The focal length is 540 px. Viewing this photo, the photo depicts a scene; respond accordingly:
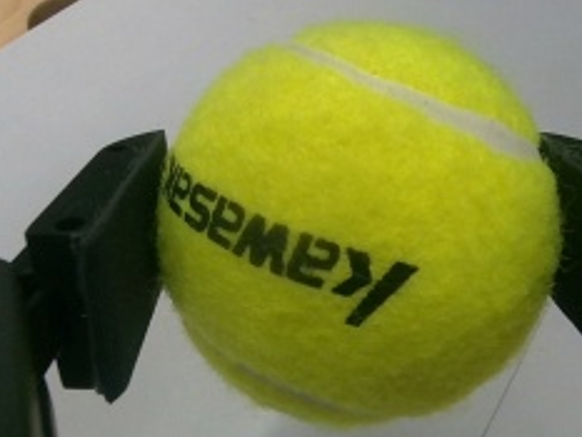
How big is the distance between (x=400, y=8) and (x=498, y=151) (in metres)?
0.278

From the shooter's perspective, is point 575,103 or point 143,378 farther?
point 575,103

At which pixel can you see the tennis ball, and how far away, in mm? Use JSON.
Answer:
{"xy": [360, 223], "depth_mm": 78}

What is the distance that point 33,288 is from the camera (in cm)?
8.0

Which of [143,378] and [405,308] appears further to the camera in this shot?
[143,378]

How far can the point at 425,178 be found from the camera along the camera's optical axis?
0.079m

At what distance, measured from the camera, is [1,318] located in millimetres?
68

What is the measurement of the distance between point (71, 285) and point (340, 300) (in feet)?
0.127

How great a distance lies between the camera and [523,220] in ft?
0.274

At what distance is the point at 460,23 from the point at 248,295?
296mm

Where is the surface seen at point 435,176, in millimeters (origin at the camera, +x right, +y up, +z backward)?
(21, 6, -79)

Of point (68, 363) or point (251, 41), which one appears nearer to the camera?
point (68, 363)

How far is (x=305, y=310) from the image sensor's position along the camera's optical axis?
83 mm

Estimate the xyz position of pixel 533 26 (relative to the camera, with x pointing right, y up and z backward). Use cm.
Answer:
(15.1, 11.9, -32.9)

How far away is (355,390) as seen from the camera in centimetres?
8.7

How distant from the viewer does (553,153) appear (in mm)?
97

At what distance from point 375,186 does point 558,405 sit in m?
0.173

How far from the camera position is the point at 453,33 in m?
0.321
